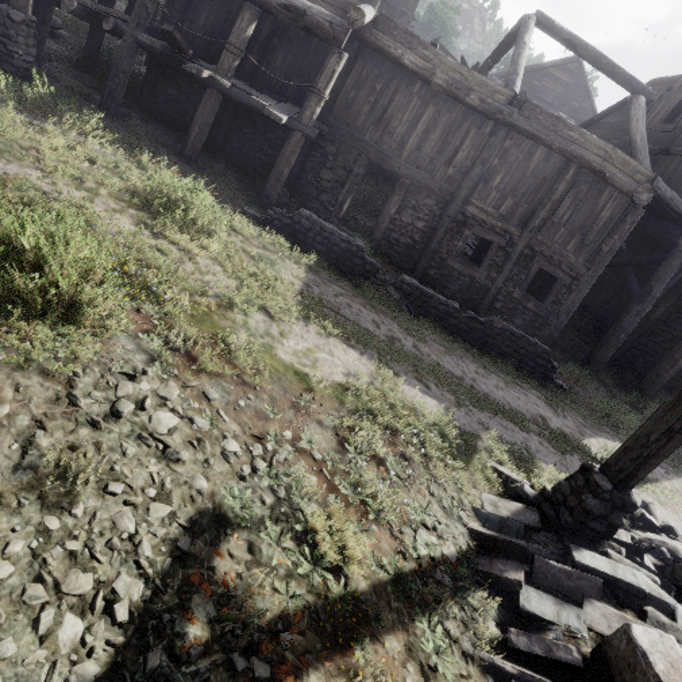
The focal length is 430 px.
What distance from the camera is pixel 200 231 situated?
741 centimetres

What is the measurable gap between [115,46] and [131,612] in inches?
781

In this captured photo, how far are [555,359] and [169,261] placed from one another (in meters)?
13.1

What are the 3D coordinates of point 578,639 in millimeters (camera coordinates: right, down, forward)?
(2270, 2865, 4573)

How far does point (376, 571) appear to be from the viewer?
4.31 meters

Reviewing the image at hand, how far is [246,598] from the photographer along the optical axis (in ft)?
11.1

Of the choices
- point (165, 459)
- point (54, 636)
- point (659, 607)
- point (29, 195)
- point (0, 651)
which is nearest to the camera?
point (0, 651)

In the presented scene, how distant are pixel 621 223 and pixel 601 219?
62 centimetres

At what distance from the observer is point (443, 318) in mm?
11358

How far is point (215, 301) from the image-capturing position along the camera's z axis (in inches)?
246

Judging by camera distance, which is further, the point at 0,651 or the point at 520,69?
the point at 520,69

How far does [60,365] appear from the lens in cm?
400

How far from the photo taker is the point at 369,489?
4.84 meters

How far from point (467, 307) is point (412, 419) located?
8.49 meters

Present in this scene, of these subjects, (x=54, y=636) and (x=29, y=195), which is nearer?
(x=54, y=636)

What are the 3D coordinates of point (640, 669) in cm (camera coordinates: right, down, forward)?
(248, 273, 402)

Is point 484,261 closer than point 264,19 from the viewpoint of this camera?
No

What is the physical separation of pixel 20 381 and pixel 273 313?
3.69 metres

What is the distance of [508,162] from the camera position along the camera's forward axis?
1274cm

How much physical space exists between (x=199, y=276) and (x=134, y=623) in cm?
471

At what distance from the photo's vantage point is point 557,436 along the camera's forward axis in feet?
29.6

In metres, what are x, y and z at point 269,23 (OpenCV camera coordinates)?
(-1.98, -8.72, 11.18)

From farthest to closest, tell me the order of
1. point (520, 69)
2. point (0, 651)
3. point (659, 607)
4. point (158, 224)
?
point (520, 69)
point (158, 224)
point (659, 607)
point (0, 651)
